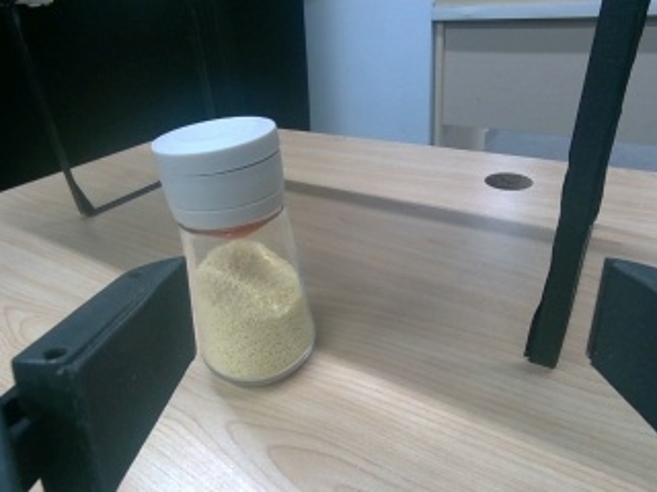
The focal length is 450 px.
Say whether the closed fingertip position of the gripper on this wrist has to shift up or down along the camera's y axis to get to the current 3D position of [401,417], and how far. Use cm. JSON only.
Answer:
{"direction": "down", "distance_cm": 10.1}

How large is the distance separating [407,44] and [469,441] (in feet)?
5.58

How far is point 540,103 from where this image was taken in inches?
61.40

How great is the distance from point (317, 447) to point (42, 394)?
0.23 meters

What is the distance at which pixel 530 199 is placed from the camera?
1.810 feet

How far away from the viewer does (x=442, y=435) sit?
0.868ft

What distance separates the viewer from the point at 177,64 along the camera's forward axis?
1.37 m

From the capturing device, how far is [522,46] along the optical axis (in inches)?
59.25

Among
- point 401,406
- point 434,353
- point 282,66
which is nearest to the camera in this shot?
point 401,406

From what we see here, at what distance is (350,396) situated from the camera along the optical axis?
11.69 inches

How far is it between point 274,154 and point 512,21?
1567 mm

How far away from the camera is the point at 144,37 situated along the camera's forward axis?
1272mm

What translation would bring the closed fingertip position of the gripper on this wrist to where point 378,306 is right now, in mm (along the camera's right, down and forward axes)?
(29, 45, 270)

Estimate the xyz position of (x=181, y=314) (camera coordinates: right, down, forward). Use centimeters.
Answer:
(-3.0, 1.4, 9.4)

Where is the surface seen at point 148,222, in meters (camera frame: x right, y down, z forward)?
(-0.224, -0.029, 0.570)

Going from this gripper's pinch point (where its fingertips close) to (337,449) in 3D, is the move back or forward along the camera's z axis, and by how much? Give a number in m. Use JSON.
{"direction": "forward", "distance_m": 0.151}

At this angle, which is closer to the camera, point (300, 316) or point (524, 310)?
point (300, 316)

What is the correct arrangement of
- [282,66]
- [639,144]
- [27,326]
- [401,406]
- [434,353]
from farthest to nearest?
[282,66], [639,144], [27,326], [434,353], [401,406]

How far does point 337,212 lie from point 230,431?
12.92 inches

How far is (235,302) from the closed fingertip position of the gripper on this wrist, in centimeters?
18.4

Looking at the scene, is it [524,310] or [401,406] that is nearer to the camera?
[401,406]

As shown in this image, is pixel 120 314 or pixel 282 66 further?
pixel 282 66

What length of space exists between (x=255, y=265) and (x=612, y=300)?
21.0 centimetres

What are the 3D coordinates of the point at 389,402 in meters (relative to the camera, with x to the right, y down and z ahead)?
(0.040, 0.103, 0.290)

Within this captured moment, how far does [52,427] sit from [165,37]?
1.47 meters

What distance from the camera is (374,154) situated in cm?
75.6

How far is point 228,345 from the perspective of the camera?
0.29 m
